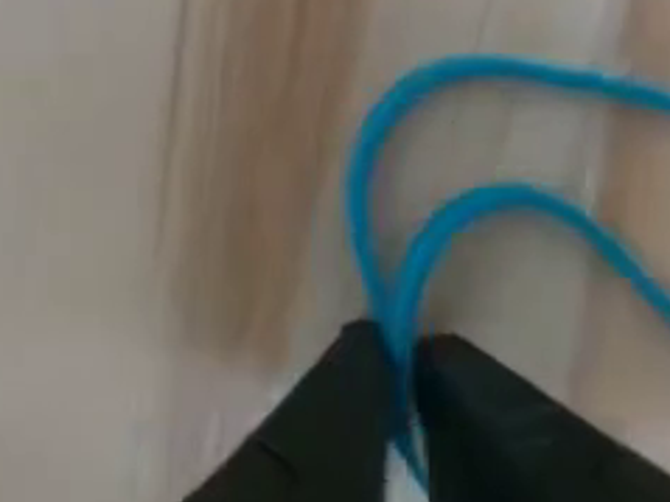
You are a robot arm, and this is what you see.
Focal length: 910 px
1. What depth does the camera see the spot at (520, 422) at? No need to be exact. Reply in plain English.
The depth is 80 millimeters.
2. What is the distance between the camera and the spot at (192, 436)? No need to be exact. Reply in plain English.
I'd say 97 millimeters.
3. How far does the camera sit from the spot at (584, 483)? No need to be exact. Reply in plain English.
69 millimeters from the camera.
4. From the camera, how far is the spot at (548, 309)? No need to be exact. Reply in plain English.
Approximately 92 millimeters.
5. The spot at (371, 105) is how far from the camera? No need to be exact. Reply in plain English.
Roughly 82 millimeters from the viewpoint.
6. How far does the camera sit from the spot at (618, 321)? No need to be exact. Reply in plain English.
Roughly 93 millimeters.
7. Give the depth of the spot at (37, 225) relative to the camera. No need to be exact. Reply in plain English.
The spot at (37, 225) sits about 85 millimeters away.
